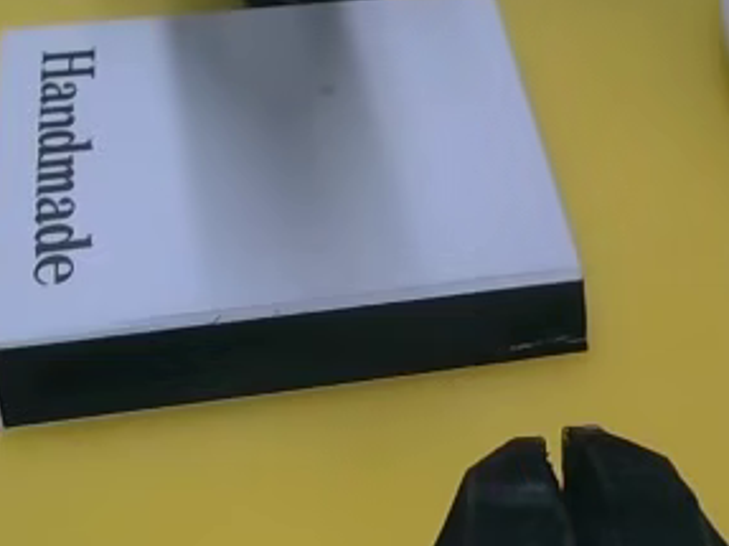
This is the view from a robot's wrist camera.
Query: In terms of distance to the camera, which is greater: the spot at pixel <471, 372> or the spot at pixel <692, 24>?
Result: spot at pixel <692, 24>
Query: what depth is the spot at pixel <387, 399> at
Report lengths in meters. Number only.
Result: 0.140
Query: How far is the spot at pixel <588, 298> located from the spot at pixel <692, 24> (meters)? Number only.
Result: 0.068
